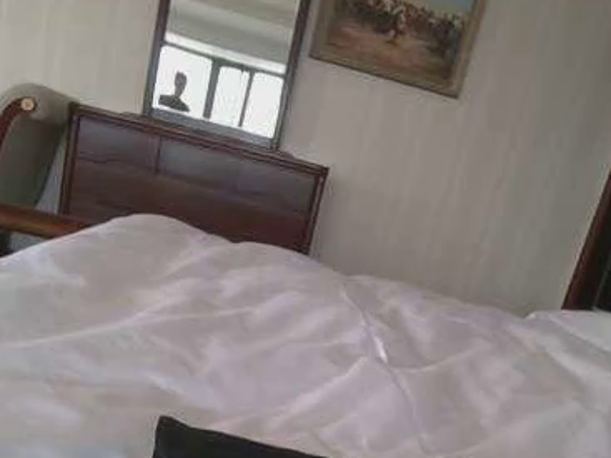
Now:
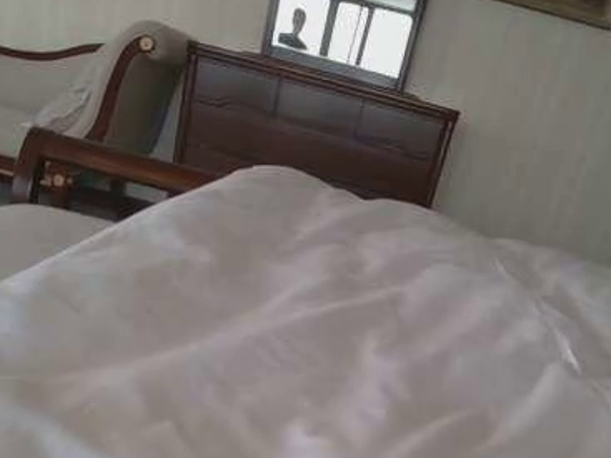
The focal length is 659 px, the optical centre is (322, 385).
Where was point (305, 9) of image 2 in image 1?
[186, 73]
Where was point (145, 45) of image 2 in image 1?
[26, 106]
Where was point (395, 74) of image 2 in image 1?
[271, 134]
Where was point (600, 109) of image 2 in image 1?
[454, 166]
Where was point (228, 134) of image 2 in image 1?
[112, 188]
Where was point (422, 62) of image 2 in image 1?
[294, 124]
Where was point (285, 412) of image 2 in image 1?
[137, 378]
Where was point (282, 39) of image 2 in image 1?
[163, 101]
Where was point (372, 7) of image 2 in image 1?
[252, 72]
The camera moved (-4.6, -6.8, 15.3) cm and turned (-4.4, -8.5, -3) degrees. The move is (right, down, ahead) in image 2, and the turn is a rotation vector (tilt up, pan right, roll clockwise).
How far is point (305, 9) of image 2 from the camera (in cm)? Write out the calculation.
Match in image 1: (186, 73)
Lens distortion: small
Corrected for the turn = (186, 73) rotated by (4.4, 8.5, 3) degrees = (300, 10)
Parallax in x = 300 - 305 = -5 px, too small to triangulate
Depth ≈ 301.6 cm
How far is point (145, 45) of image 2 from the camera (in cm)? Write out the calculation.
Match in image 1: (26, 106)
Lens distortion: small
Corrected for the turn = (26, 106) rotated by (4.4, 8.5, 3) degrees = (144, 48)
Parallax in y = 48 - 45 = 3 px, too small to triangulate
Depth ≈ 246.0 cm
